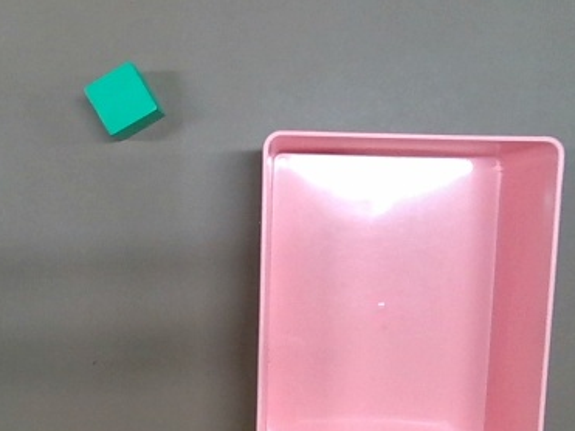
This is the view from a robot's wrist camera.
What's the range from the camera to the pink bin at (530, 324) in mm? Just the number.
530

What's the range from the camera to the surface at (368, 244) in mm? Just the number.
592

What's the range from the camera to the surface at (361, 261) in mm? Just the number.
593

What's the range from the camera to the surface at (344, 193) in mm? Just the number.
588

